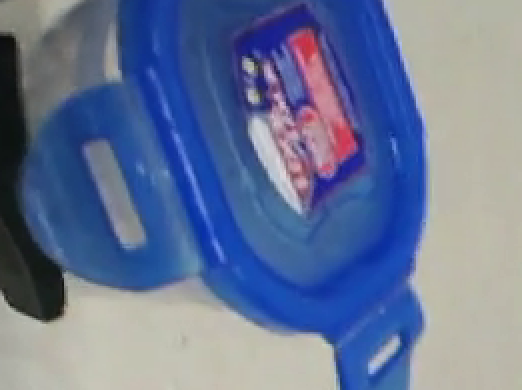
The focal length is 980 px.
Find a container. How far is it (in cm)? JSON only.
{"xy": [231, 135], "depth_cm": 16.4}
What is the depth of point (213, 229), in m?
0.157
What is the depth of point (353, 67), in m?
0.185
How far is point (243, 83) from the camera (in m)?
0.168
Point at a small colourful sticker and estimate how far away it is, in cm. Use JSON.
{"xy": [297, 95], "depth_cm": 17.6}
